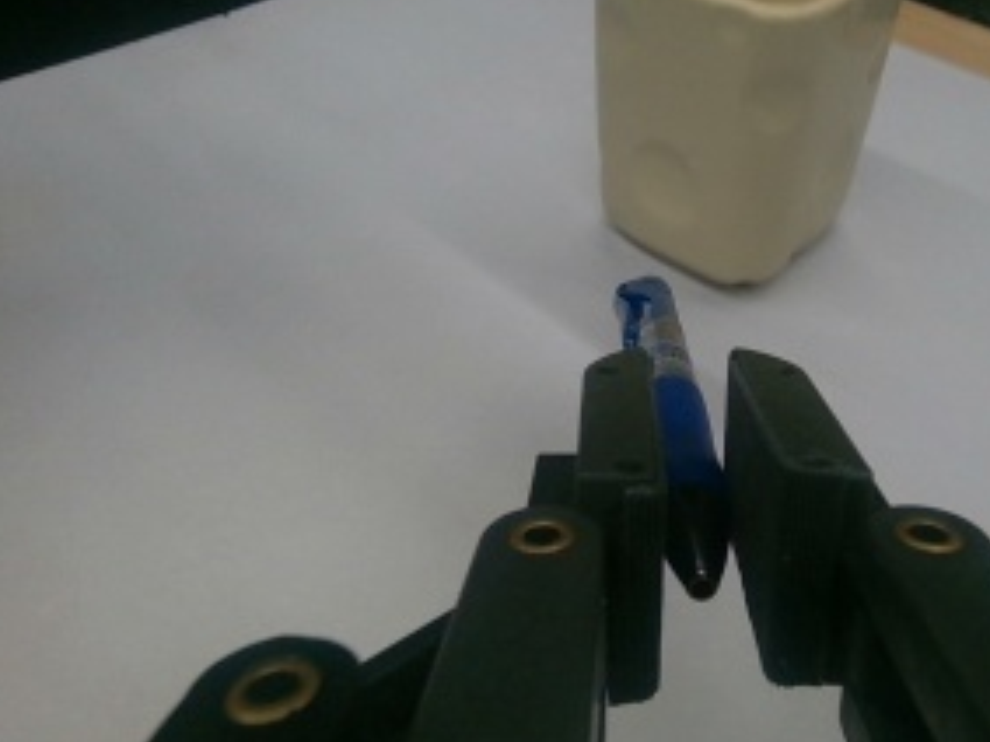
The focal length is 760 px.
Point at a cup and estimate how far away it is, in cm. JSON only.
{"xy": [743, 26], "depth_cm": 21.1}
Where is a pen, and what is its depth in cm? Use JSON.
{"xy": [701, 481], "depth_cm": 9.6}
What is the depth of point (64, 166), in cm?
34.1
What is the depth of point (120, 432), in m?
0.25
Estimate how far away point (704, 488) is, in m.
0.10
